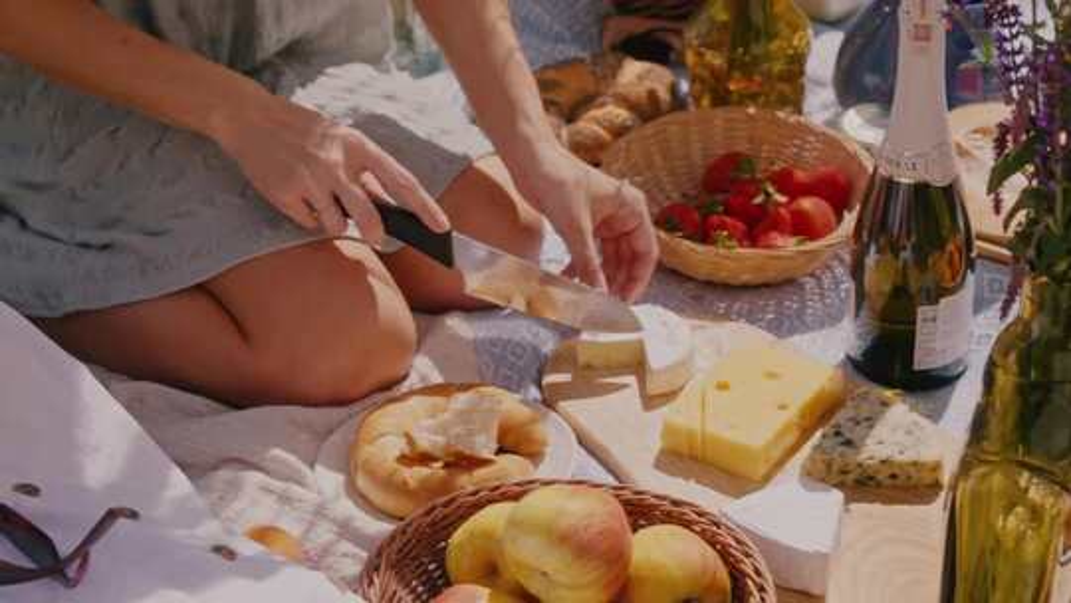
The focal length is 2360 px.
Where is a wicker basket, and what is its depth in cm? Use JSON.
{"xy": [711, 137], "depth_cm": 249.8}
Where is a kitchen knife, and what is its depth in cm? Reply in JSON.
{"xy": [510, 278], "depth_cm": 211.6}
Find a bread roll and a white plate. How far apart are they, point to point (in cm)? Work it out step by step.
Bread roll: pixel (437, 477), depth ≈ 197.2 cm
White plate: pixel (375, 518), depth ≈ 199.4 cm
Offset in the image plane ≈ 6.5 cm
Depth offset = 199.4 - 197.2 = 2.2 cm
Straight-line distance = √(offset in the image plane² + depth offset²) = √(6.5² + 2.2²) = 6.9 cm
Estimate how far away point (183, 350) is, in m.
2.128
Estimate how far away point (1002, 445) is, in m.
1.638
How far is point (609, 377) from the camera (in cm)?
216.7
